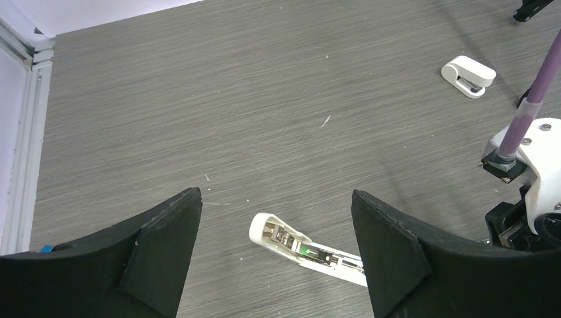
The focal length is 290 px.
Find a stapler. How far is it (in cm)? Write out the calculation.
Position in the image: (470, 76)
Opposite edges: (452, 61), (485, 87)
Size in the image = sqrt((485 - 452)**2 + (87 - 61)**2) = 42 px
Real size ~ 5.8 cm
Distance = focal length * real size / size in the image = 290 * 5.8 / 42 = 40.0 cm
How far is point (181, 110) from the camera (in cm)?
44.1
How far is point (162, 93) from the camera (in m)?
0.458
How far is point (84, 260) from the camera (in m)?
0.061
